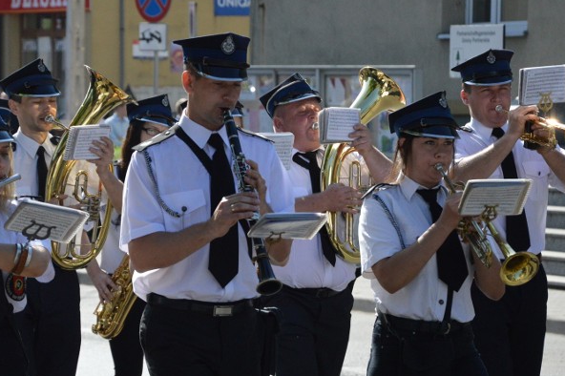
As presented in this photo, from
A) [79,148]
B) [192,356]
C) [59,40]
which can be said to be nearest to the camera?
[192,356]

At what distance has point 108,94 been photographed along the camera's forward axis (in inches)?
557

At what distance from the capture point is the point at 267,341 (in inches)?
388

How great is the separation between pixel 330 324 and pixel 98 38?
5655 cm

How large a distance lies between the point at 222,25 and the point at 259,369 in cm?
5956

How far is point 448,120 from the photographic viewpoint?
33.1 feet

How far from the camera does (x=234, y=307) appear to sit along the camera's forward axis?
9.57 metres

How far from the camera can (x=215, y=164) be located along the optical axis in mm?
9631

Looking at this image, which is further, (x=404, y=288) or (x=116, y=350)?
(x=116, y=350)

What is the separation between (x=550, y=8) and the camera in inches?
1266

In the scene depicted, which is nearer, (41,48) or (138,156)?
(138,156)

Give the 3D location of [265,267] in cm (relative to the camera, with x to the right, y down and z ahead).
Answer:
(-6, 29, 901)

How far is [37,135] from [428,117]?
3.79 meters

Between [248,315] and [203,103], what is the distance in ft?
2.73

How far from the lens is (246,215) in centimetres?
887

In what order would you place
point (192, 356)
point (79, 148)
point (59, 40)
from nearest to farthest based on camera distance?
1. point (192, 356)
2. point (79, 148)
3. point (59, 40)

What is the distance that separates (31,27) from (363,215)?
6384 centimetres

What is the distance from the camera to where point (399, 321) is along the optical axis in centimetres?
996

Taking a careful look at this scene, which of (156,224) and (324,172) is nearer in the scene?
(156,224)

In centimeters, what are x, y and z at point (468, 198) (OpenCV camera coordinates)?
(68, 4, 924)

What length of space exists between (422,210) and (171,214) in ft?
3.72

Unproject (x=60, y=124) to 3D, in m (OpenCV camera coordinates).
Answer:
(-1.19, -0.34, 13.50)

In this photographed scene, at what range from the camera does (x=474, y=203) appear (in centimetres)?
931
